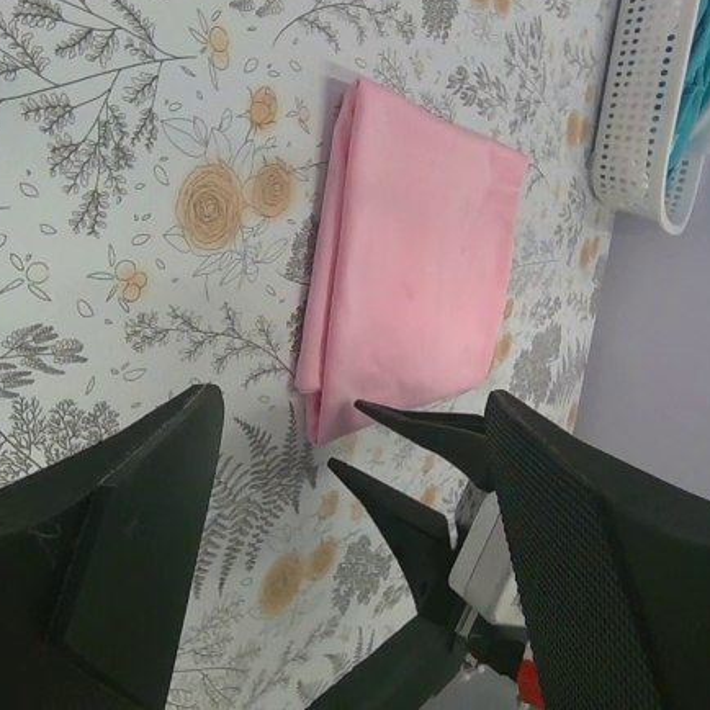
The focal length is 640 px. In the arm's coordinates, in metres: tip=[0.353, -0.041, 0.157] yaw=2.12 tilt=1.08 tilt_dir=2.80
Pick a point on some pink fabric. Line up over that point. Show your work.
Pink fabric: pixel (411, 269)
Where the gripper would land: (19, 307)
Error right in the picture: about 0.238 m
Error up in the picture: about -0.024 m, ignoring height (the point only appears above the landing spot because of the viewpoint)
Picture right, in the arm's axes = (cos(yaw), sin(yaw)) = (cos(2.12), sin(2.12)) = (-0.522, 0.853)
Picture up, in the arm's axes = (-sin(yaw), cos(yaw)) = (-0.853, -0.522)
Move = error right * picture right + error up * picture up = 0.238 * (-0.522, 0.853) + (-0.024) * (-0.853, -0.522) = (-0.104, 0.216) m
New position = tip + move = (0.353, -0.041) + (-0.104, 0.216) = (0.249, 0.175) m
Length of the move = sqrt((-0.104)^2 + 0.216^2) = 0.240 m
Lined up before the move (within 0.02 m)? 0.240 >= 0.02, so no
